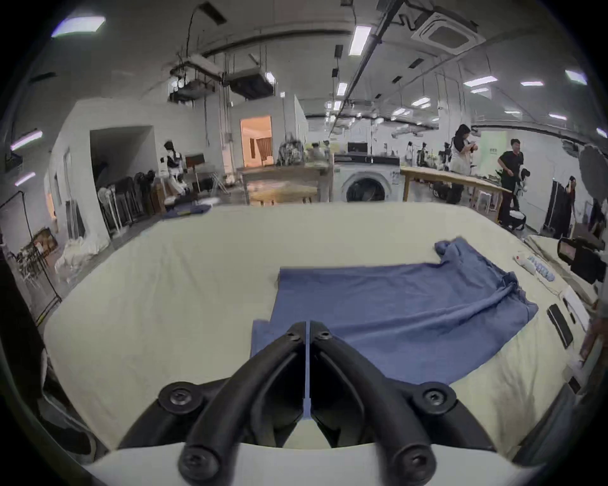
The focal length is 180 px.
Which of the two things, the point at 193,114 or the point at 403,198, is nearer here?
the point at 403,198

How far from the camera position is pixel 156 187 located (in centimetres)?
338.4

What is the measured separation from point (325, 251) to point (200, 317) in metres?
0.37

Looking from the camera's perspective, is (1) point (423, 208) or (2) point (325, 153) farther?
(2) point (325, 153)

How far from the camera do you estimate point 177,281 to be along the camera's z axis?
391 millimetres

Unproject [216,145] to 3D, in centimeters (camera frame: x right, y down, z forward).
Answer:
(-286.7, -323.0, 490.1)

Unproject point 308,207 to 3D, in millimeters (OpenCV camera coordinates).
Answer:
(23, -193, 939)

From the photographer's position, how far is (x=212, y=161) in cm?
516.1

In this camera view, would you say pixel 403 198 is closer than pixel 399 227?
No

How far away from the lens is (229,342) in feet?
0.86

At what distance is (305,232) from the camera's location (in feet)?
2.11

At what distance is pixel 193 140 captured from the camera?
4.43 m

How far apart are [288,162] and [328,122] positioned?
282.61 inches

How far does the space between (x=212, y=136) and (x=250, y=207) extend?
225.07 inches

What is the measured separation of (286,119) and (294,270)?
21.170 ft

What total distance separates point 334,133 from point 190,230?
827.1cm

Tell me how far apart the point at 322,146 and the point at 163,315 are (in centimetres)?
677.8

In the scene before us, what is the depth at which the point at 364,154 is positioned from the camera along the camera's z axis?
51.56 inches

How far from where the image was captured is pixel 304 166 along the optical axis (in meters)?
1.48

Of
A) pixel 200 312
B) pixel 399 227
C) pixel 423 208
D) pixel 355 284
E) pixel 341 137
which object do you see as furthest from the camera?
pixel 341 137

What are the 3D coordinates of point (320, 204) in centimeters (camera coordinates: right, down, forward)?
(9.0, -21.8, 98.1)

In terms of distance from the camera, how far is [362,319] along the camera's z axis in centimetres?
30.4

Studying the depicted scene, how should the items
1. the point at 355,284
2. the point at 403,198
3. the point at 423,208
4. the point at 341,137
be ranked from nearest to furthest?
the point at 355,284 < the point at 423,208 < the point at 403,198 < the point at 341,137
